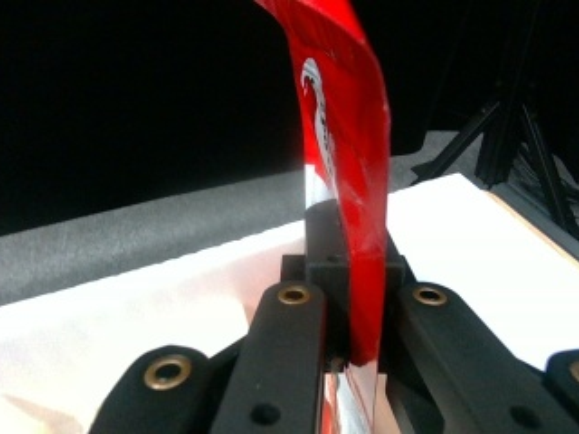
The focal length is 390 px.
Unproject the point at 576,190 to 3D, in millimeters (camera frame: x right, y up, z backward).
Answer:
(878, 80, -1173)

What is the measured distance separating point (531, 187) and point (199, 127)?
3.496ft

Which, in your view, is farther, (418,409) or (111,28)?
(111,28)

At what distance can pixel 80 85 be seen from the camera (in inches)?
36.45

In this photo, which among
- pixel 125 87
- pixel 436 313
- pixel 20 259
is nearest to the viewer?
pixel 436 313

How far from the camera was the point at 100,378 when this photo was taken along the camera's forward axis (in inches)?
8.70

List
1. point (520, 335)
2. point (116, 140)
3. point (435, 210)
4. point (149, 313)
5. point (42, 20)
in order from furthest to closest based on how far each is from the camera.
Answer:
1. point (116, 140)
2. point (42, 20)
3. point (435, 210)
4. point (520, 335)
5. point (149, 313)

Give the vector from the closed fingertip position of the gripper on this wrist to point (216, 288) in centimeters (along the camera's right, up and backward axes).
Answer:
(-5.1, -3.2, -10.2)

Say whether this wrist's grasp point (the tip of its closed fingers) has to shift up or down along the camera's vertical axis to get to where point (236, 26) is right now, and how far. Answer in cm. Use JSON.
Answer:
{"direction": "up", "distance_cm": 46.2}

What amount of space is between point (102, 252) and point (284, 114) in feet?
2.39

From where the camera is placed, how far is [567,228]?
1.12 meters

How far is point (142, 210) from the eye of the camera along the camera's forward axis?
1406mm

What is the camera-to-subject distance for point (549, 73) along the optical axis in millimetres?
1097

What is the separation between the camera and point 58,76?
2.954 feet

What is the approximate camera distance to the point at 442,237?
327 mm

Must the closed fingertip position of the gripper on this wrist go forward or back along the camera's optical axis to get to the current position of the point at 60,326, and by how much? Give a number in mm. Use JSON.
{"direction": "forward", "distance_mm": 80}

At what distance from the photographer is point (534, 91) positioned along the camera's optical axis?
1.12 m

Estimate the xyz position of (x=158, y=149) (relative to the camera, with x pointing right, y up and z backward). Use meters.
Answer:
(-0.360, 0.187, -1.091)

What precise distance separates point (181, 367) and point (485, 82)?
137.5 centimetres

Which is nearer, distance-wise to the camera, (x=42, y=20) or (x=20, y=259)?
(x=42, y=20)

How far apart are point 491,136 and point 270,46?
0.76 metres

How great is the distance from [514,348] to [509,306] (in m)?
0.03

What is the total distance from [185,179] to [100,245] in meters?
0.39

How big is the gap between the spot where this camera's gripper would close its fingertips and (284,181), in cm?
133.9

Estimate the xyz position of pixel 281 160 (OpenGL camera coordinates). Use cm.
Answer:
(-2.4, 17.8, -123.1)

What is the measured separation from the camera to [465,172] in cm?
138.9

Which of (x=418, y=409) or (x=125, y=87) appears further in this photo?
(x=125, y=87)
